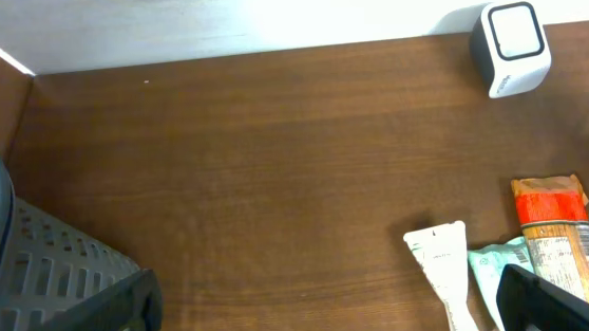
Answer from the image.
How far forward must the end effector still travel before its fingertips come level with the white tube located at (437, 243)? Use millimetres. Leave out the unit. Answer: 277
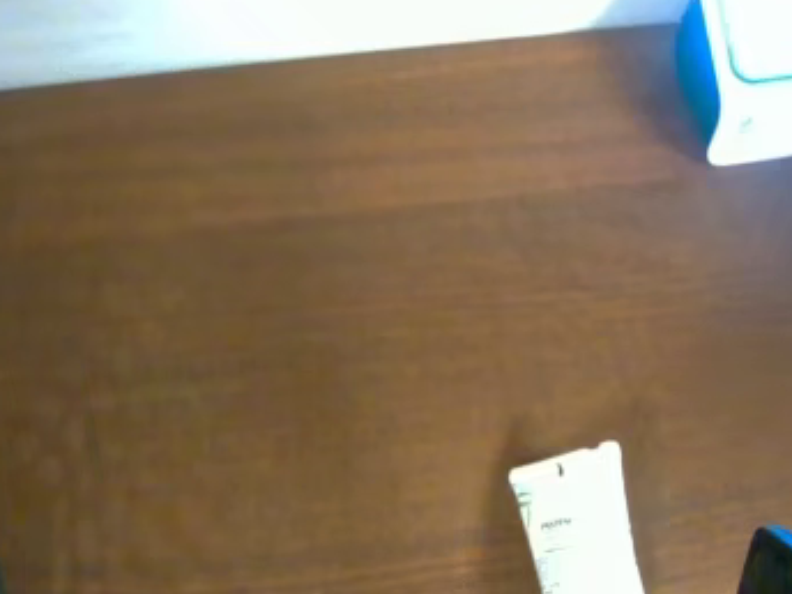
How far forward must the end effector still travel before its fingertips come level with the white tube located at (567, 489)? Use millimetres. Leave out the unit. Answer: 281
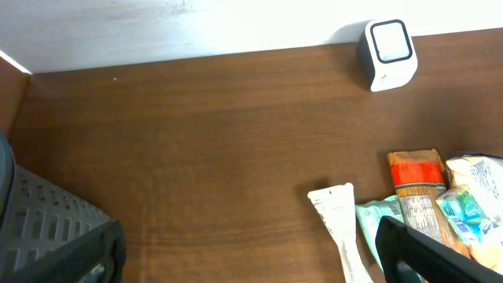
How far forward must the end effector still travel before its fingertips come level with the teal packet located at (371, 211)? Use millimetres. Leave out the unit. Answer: 263
